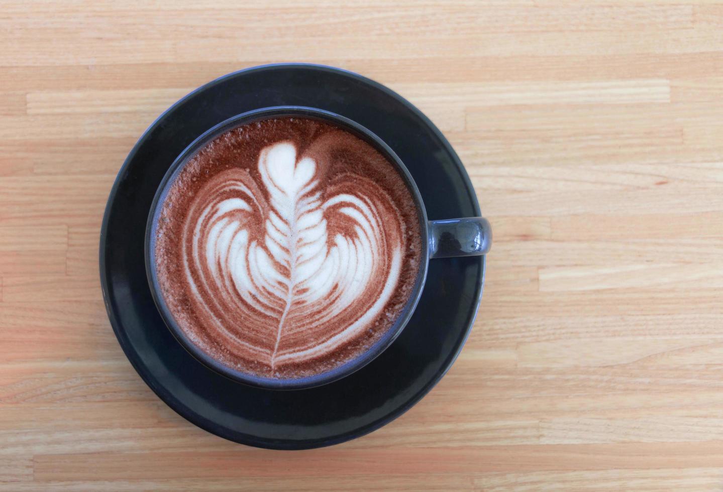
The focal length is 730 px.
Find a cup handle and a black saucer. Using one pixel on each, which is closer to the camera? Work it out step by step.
Cup handle: at (459, 237), depth ~ 24.4 cm
Black saucer: at (337, 396), depth ~ 27.0 cm
Depths: 24.4 < 27.0
Closer: cup handle
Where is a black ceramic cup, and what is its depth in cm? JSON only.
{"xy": [431, 245], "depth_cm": 24.6}
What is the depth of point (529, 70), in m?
0.298
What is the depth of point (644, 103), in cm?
30.0
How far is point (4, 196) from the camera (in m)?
0.290
